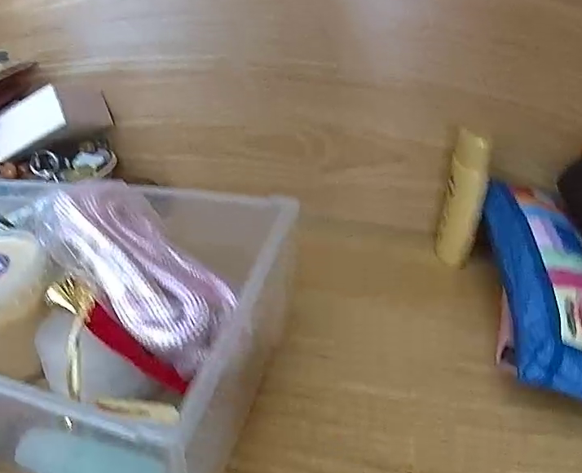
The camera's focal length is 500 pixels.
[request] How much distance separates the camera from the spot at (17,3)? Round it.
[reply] about 36 cm
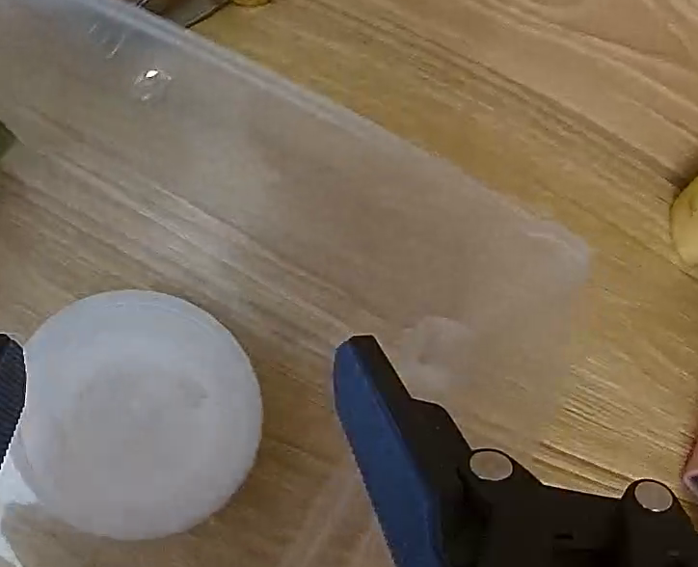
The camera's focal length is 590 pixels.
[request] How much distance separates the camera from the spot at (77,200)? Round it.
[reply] about 19 cm
